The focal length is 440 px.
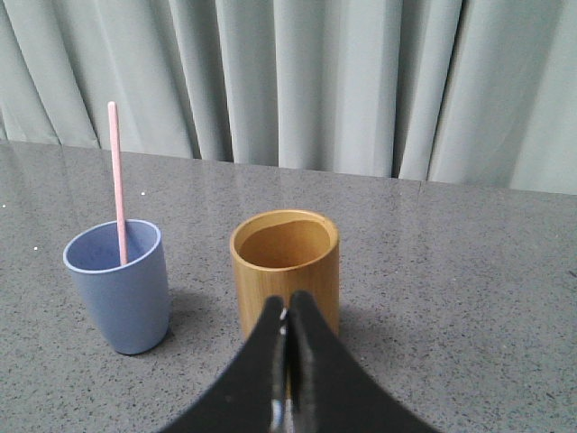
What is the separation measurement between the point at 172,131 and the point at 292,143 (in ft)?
0.72

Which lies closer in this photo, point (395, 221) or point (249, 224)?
point (249, 224)

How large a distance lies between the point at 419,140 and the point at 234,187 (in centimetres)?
28.6

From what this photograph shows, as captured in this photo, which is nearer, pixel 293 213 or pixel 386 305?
pixel 293 213

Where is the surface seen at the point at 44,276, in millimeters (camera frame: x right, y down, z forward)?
(-277, 81, 515)

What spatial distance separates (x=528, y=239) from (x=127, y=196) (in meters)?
0.55

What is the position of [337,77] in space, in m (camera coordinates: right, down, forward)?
(0.078, -0.194, 0.670)

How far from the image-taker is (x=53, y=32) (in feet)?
2.49

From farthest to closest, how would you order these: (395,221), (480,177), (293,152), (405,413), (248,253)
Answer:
(293,152) → (480,177) → (395,221) → (248,253) → (405,413)

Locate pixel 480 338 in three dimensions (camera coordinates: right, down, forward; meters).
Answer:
(0.175, 0.119, 0.402)

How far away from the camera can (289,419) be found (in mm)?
89

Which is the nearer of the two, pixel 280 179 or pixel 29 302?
pixel 29 302

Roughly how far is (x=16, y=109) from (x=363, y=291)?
776 mm

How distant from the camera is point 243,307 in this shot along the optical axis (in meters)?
0.33

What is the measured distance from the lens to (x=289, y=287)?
297 mm

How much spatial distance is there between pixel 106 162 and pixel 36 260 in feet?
0.95

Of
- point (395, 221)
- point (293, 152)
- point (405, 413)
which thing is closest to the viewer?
point (405, 413)

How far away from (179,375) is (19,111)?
2.379 feet

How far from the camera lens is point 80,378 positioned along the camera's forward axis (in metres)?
0.39

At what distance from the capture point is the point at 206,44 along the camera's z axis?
713 mm

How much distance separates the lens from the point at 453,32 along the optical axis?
0.57 meters

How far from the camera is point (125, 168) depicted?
772 mm

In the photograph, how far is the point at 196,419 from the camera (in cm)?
6.4
